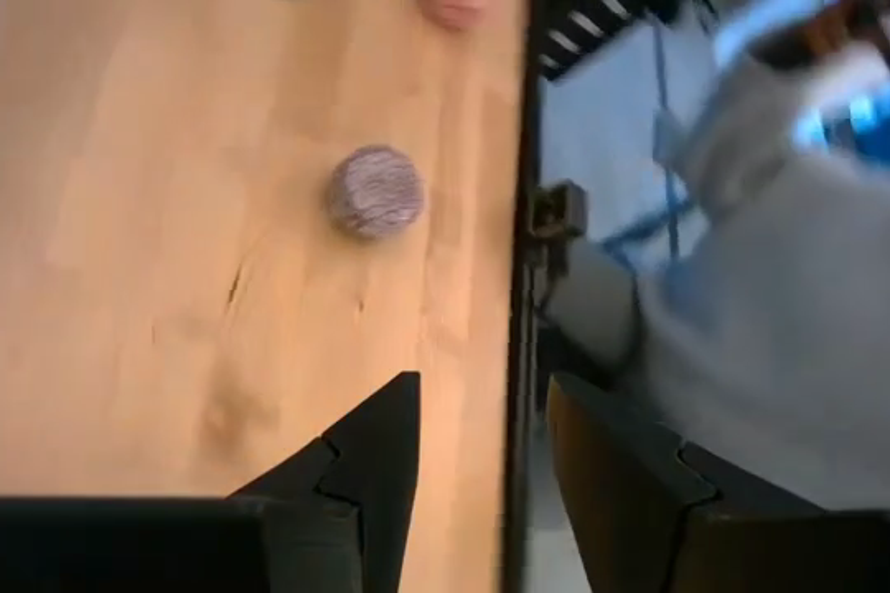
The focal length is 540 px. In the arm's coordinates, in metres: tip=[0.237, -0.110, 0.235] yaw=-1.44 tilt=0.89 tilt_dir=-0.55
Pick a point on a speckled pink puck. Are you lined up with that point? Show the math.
Speckled pink puck: pixel (374, 186)
Going straight down, the gripper lands at: (182, 439)
Offset right in the image: about 0.092 m
Offset up in the image: about 0.168 m
Image right, in the arm's axes = (cos(yaw), sin(yaw)) = (cos(-1.44), sin(-1.44)) = (0.130, -0.991)
Image up, in the arm's axes = (-sin(yaw), cos(yaw)) = (0.991, 0.130)
Move = offset right * image right + offset up * image up = 0.092 * (0.130, -0.991) + 0.168 * (0.991, 0.130) = (0.178, -0.069) m
Goal = tip + move = (0.237, -0.110) + (0.178, -0.069) = (0.415, -0.179) m
Distance to move = sqrt(0.178^2 + (-0.069)^2) = 0.191 m
Lined up (within 0.02 m)? 0.191 >= 0.02, so no
